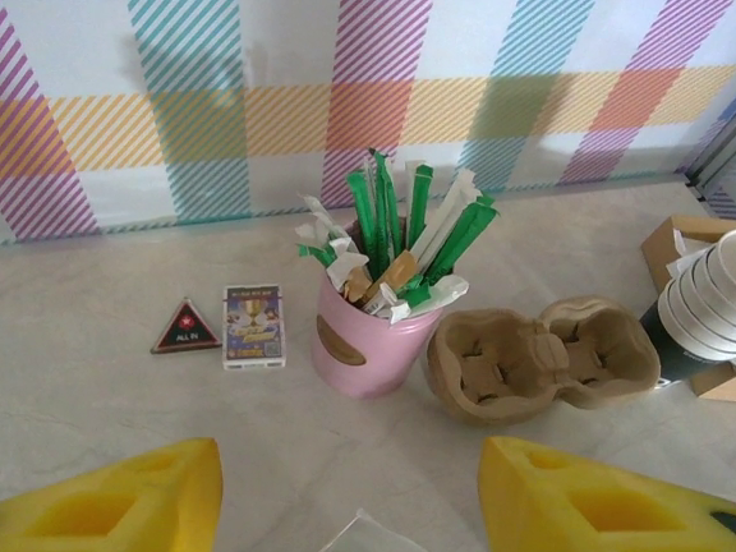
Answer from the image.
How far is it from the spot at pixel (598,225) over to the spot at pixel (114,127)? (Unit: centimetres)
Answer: 59.5 cm
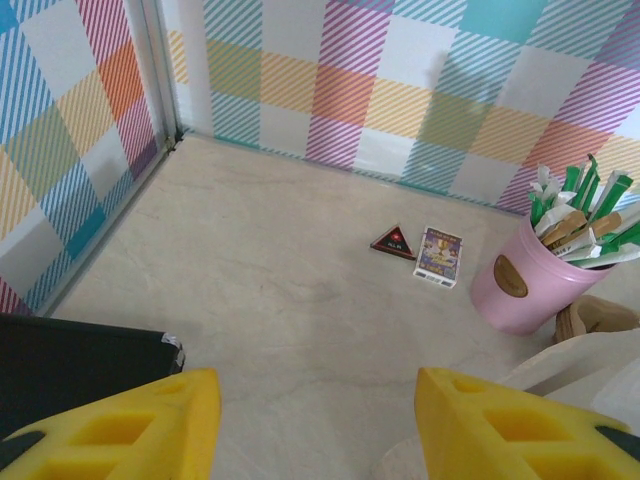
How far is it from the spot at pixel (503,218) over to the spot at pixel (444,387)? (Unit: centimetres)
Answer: 65.8 cm
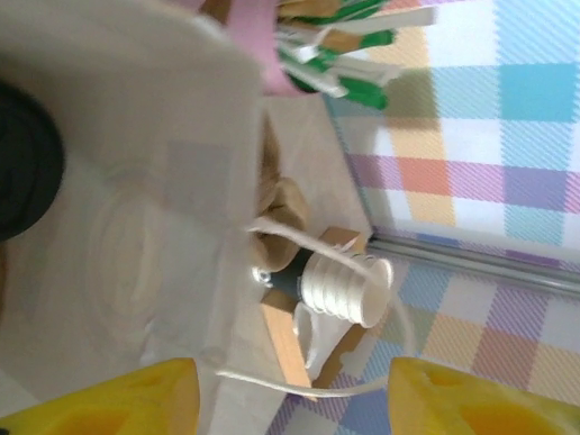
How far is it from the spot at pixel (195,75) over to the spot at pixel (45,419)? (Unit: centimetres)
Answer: 16.4 cm
